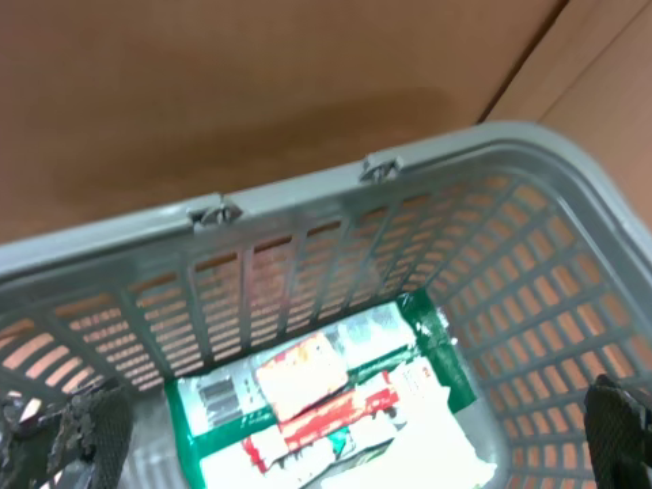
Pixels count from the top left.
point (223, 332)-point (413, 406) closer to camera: point (223, 332)
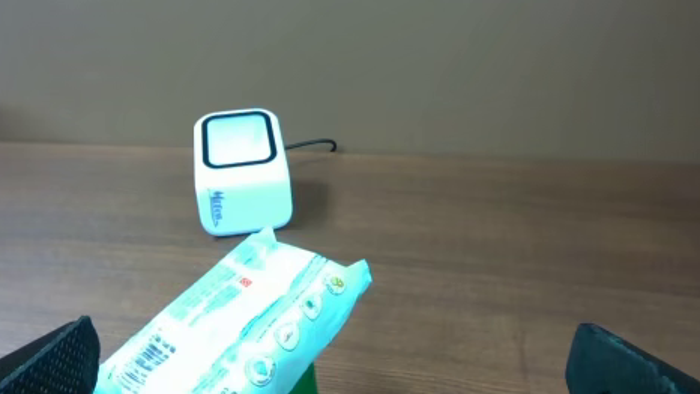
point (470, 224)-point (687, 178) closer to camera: point (470, 224)
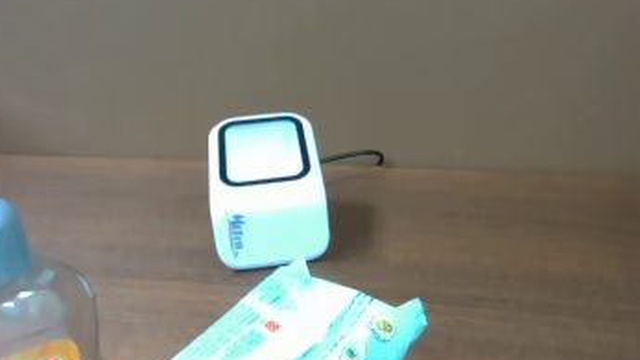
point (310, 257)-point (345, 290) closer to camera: point (345, 290)
